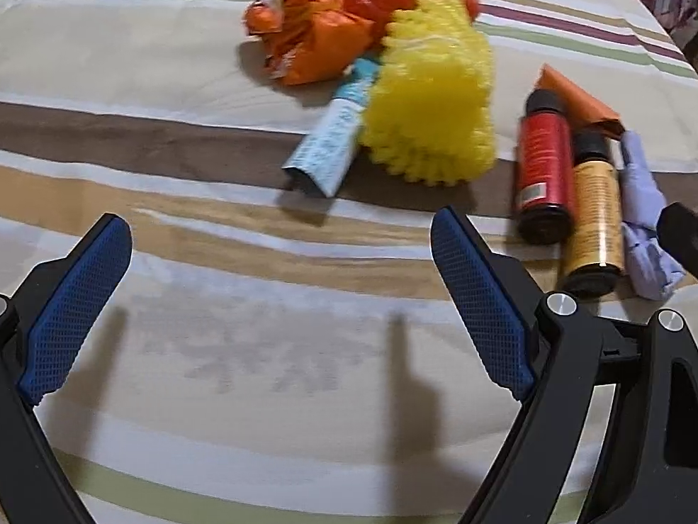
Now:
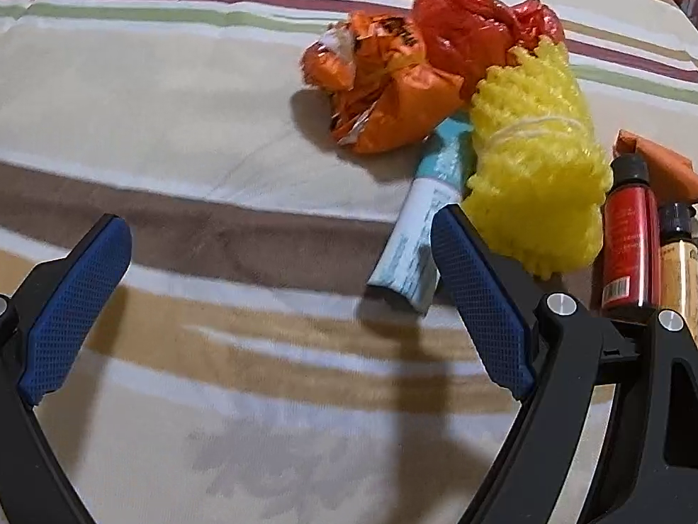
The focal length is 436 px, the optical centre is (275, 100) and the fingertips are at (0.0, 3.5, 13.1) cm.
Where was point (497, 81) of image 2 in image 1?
[398, 20]
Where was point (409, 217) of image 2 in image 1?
[321, 125]
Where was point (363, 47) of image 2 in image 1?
out of view
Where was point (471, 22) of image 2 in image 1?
out of view
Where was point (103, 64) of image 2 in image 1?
[87, 29]
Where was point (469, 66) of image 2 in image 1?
[382, 15]
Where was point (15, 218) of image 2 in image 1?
[9, 140]
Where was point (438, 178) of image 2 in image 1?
[349, 98]
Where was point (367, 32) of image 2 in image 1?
out of view
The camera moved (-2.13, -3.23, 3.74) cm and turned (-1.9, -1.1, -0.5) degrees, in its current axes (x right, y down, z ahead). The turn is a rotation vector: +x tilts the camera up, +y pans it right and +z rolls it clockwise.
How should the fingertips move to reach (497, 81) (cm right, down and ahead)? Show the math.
In image 1: (398, 20)
Lens distortion: too large to triangulate
Depth ≈ 13.8 cm
Right of the camera ≈ 7.7 cm
Down from the camera ≈ -0.7 cm
Offset = (right, down, depth) − fingertips = (7.7, -0.7, 13.8) − (0.0, 3.5, 13.1) = (7.7, -4.2, 0.7) cm
Would the fingertips close on that exact spot? no
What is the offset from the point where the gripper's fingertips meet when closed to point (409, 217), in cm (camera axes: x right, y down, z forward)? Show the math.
In image 1: (321, 125)
Lens distortion: small
Corrected for the turn = (321, 125) rotated by (1.9, 1.1, 0.5) degrees = (329, 111)
Disparity in y = 111 − 217 = -106 px
Pixels from centre = 111 − 100 = 11 px
Depth = (focal length × move down − pixels from centre × move ahead) / disparity = (436 × (-3.23) − 11 × 3.74) / (-106) = (-1408.28 − 41.14) / (-106) = -1449.42 / (-106) = 13.7 cm
Right of the camera ≈ 4.4 cm
Down from the camera ≈ 3.9 cm
Offset = (right, down, depth) − fingertips = (4.4, 3.9, 13.7) − (0.0, 3.5, 13.1) = (4.4, 0.4, 0.6) cm
Would the fingertips close on that exact spot? maybe
